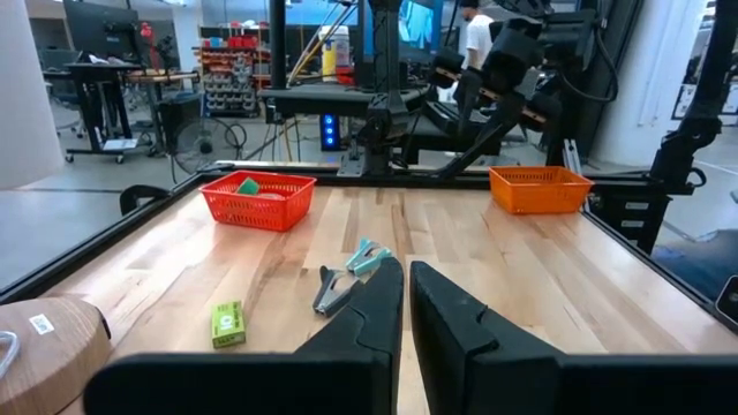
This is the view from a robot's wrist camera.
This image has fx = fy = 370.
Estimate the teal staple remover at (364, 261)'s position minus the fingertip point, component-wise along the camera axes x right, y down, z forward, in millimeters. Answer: (-19, 44, 359)
